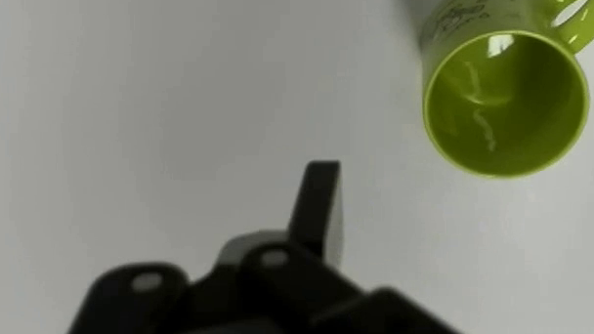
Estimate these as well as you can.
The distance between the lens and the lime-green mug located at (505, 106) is 43 cm.
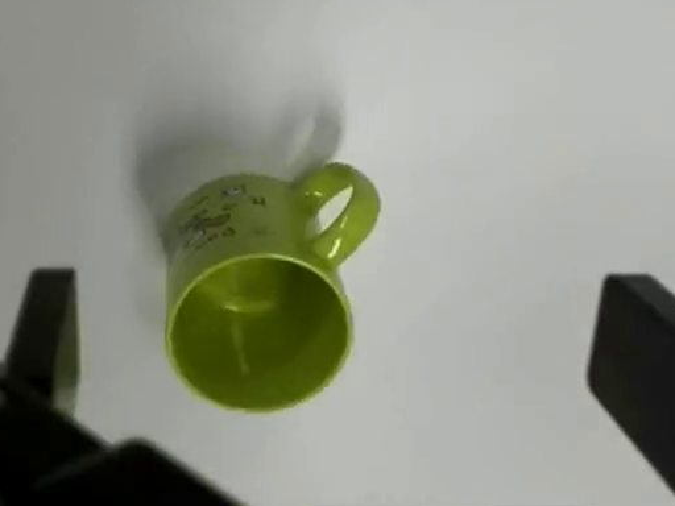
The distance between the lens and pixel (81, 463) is 10 cm.
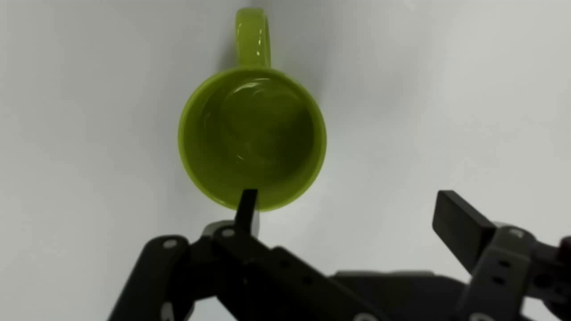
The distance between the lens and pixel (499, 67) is 26 cm.
